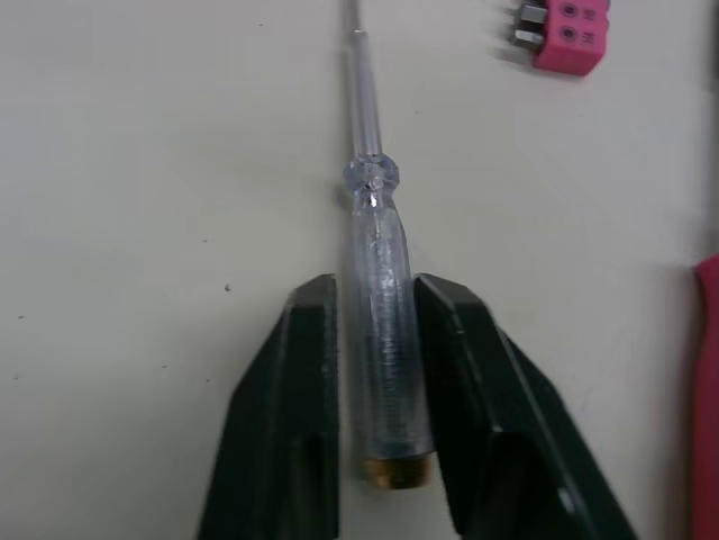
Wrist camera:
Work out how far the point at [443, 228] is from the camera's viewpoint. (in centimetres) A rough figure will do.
Roughly 11 centimetres.
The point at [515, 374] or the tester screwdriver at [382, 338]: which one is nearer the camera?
The point at [515, 374].
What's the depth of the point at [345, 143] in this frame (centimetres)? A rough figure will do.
Roughly 11 centimetres.
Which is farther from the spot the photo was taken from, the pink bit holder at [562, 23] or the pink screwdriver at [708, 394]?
The pink bit holder.
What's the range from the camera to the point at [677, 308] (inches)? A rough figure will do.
Roughly 4 inches.
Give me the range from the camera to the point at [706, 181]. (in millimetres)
Roughly 120 millimetres.
